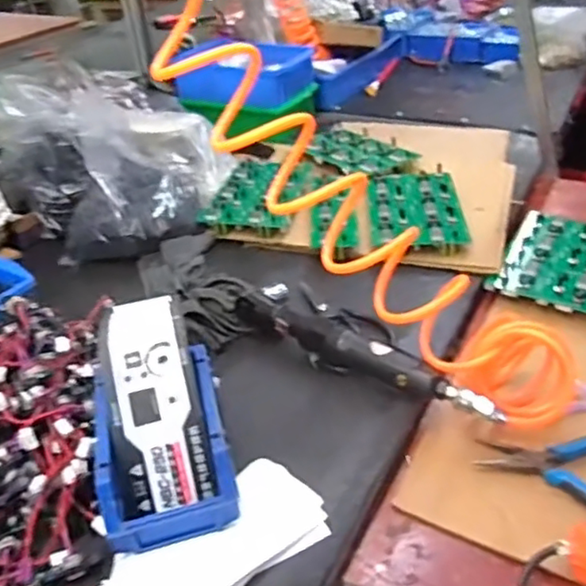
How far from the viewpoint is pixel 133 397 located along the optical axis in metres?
0.516

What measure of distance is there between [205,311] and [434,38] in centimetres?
129.7

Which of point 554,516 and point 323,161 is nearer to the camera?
point 554,516

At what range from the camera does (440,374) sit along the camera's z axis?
58.6cm

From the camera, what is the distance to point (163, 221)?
2.765ft

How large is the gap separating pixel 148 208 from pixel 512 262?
486 millimetres

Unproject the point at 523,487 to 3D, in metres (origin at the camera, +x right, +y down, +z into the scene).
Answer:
(0.205, 0.172, 0.546)

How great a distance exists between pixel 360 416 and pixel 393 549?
12.3cm

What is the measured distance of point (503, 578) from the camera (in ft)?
1.584

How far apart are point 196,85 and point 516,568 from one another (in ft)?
3.399

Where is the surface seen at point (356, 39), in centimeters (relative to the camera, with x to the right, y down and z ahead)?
(14.2, -56.9, 135.7)

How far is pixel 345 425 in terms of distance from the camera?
589 millimetres

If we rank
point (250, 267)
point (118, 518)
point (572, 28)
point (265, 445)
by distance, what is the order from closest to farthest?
point (118, 518), point (265, 445), point (250, 267), point (572, 28)

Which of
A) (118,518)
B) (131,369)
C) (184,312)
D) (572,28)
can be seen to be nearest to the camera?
(118,518)

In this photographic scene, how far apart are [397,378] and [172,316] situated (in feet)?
0.721

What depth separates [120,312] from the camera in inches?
23.32

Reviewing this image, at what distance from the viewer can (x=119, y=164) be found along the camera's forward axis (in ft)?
2.828

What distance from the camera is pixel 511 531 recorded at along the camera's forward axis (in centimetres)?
51.8

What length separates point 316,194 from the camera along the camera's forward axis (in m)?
0.569

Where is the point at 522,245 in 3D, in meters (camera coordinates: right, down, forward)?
(0.307, -0.064, 0.812)

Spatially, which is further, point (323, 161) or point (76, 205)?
point (323, 161)

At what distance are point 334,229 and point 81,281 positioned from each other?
0.441 m

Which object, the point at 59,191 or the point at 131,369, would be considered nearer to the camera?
the point at 131,369
